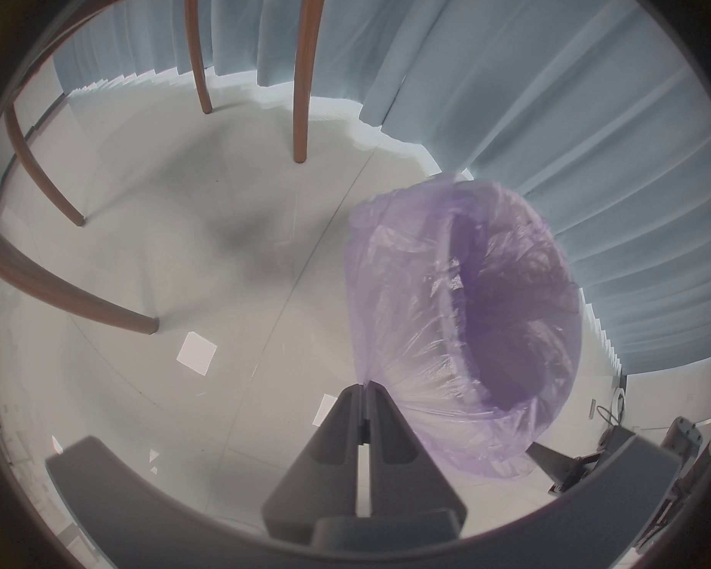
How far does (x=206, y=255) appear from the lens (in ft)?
0.940

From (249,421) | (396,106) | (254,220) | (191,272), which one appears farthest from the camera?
(396,106)

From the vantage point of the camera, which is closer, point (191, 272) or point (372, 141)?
point (191, 272)

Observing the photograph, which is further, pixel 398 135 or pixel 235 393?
pixel 398 135

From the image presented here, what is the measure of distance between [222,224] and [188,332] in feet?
0.629

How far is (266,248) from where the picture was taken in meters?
0.318

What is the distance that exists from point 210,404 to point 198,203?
351 millimetres

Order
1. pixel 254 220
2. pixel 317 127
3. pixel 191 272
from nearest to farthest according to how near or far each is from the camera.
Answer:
pixel 191 272
pixel 254 220
pixel 317 127

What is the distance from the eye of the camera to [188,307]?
10.24 inches

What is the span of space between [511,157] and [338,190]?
1.537 feet

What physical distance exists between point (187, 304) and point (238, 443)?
234 mm

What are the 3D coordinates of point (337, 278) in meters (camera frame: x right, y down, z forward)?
(-0.031, -0.009, 0.339)

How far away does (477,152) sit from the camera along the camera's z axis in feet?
1.189

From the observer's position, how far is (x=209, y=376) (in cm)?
24.6

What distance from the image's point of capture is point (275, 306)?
30.1 centimetres

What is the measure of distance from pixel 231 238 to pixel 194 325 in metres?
0.155

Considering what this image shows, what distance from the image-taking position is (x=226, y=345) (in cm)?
26.6

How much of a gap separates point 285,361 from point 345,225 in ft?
0.866

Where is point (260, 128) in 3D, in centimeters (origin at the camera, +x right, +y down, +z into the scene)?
(-23.5, -38.0, 37.6)

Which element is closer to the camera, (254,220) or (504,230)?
(504,230)

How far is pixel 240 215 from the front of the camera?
318mm

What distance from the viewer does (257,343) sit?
0.919 ft

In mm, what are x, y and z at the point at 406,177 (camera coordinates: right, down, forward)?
(128, -271, 453)
